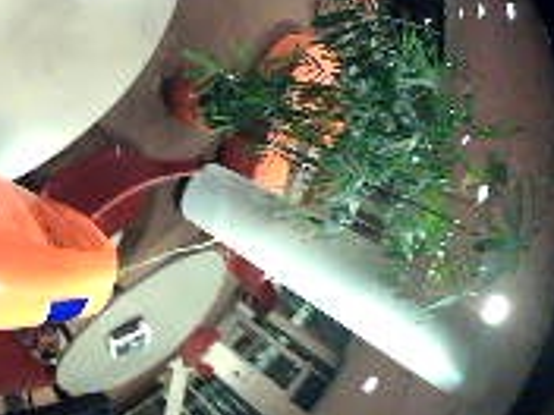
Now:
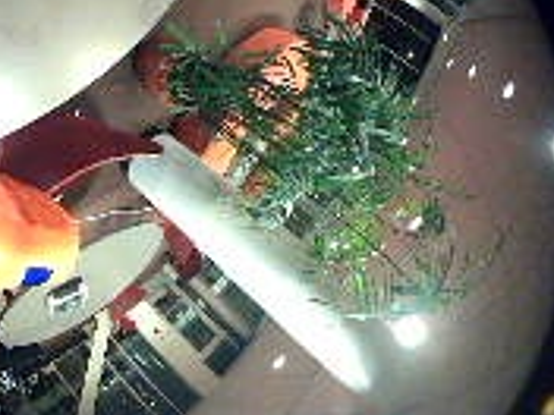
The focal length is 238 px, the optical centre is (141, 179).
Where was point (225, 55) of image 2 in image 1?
[251, 70]
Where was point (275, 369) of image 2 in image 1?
[367, 394]
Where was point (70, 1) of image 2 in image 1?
[76, 34]
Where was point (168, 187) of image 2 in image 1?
[224, 214]
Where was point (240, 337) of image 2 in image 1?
[328, 368]
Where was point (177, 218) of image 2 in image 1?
[241, 246]
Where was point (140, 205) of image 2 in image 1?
[200, 241]
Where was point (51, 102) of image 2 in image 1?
[78, 129]
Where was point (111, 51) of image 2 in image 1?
[125, 74]
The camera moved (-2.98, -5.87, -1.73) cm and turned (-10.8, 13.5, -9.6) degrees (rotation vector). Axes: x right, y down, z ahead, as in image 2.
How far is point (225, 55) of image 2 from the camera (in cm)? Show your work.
Same point in image 1: (251, 70)
Lens distortion: too large to triangulate
Depth ≈ 205.2 cm
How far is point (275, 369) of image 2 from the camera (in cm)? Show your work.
Same point in image 1: (367, 394)
Lens distortion: too large to triangulate
Depth ≈ 413.5 cm
